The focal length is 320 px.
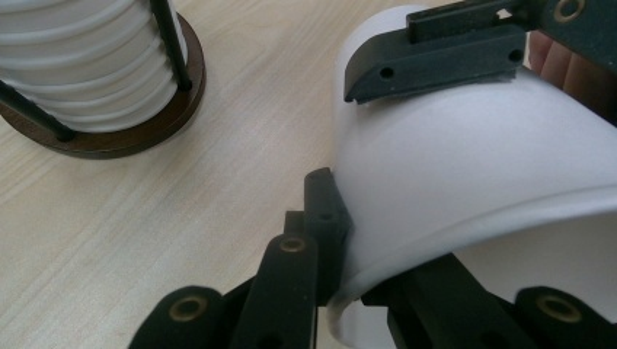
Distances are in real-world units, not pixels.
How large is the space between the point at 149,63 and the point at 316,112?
0.321ft

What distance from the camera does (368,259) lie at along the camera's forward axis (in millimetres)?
72

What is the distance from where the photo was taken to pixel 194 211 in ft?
0.552

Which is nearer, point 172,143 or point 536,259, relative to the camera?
point 536,259

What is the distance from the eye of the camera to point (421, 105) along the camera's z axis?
0.078 m

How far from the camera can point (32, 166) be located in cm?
16.0

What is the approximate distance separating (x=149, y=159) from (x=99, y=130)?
2.7 centimetres

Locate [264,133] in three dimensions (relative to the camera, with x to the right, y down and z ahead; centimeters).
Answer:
(-2.6, -2.4, 18.9)

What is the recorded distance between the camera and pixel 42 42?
10.1cm

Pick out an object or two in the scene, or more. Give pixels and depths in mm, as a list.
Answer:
- holder [131, 127]: 164 mm
- cup [473, 153]: 65 mm

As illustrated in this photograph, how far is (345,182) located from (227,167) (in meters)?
0.104

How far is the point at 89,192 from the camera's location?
0.529 feet

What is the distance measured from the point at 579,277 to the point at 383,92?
9.3 centimetres

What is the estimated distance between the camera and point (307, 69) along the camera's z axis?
0.685ft

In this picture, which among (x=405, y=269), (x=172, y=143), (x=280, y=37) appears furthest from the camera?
(x=280, y=37)

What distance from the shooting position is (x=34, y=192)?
15.7 cm

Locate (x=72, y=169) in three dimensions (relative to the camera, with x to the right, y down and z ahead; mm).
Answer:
(-123, -2, 163)

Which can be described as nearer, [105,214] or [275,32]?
[105,214]
